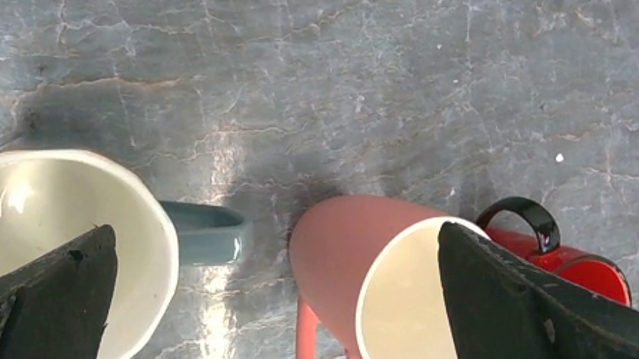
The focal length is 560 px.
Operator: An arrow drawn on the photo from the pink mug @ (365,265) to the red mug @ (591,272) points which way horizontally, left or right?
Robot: right
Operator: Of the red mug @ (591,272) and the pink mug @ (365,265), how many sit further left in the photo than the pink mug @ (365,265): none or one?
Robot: none
